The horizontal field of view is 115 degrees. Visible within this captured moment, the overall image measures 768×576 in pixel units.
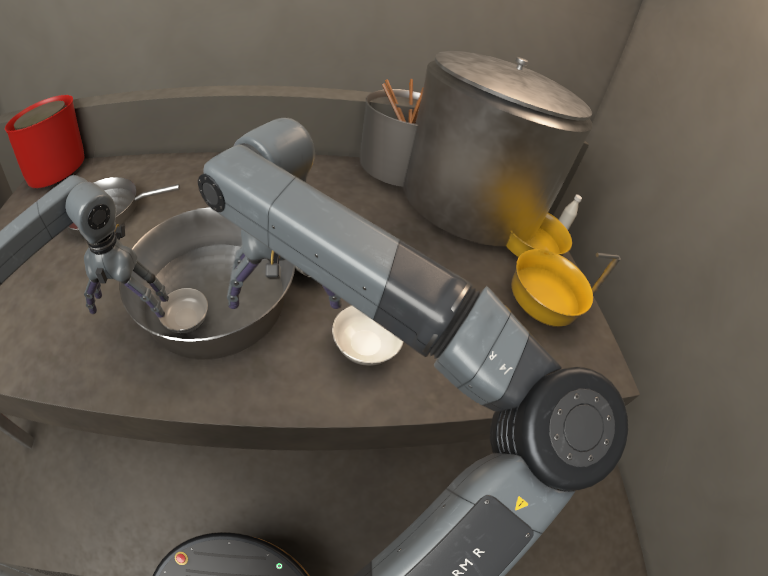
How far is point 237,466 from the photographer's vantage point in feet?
4.582

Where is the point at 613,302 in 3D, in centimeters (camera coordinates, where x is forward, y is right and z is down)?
(181.5, 123.9, 7.8)

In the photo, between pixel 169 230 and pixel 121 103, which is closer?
pixel 169 230

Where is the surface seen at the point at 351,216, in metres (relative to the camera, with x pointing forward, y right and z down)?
(0.355, -0.031, -0.067)

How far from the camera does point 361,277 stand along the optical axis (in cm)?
32.7

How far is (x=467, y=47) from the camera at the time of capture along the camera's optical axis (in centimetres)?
157.9

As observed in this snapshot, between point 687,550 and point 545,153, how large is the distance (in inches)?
71.25

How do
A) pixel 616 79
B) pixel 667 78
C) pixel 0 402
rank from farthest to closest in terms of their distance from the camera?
1. pixel 616 79
2. pixel 667 78
3. pixel 0 402

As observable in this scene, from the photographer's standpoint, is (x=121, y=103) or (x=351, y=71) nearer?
(x=121, y=103)

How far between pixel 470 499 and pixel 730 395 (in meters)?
1.558

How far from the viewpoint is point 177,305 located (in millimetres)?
942

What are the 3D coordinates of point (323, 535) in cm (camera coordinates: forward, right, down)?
(127.6, -23.7, 97.1)

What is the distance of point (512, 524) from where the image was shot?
244mm

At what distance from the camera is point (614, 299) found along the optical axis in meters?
1.808

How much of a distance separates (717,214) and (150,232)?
6.793 feet

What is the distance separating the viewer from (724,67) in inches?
37.96

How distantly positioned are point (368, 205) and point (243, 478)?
1206 millimetres

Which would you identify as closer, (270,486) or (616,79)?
(270,486)

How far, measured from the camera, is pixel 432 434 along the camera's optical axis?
0.938 m

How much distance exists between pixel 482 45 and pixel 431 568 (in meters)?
1.984

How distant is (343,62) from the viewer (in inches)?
62.78

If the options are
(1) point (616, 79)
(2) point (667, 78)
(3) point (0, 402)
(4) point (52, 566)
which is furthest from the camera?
(1) point (616, 79)

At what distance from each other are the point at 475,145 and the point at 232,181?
0.905m
